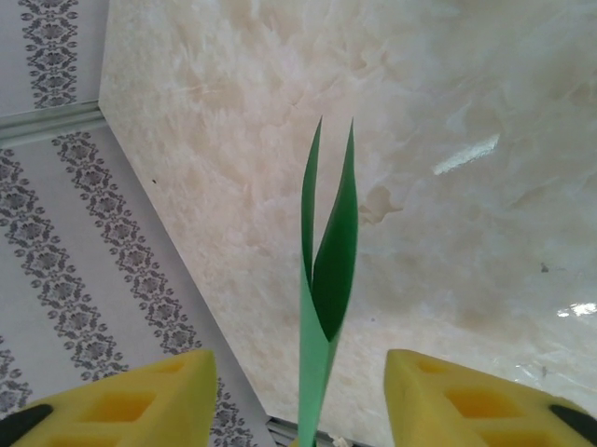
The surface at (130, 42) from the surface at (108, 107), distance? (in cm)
21.0 cm

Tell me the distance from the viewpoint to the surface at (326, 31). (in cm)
27.3 cm

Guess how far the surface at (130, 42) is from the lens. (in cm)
51.7 cm

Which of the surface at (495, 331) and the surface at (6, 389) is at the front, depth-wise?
The surface at (495, 331)

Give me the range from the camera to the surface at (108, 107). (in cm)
68.7 cm

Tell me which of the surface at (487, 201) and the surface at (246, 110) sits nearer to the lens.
The surface at (487, 201)

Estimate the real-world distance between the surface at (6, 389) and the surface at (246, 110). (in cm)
57.7 cm

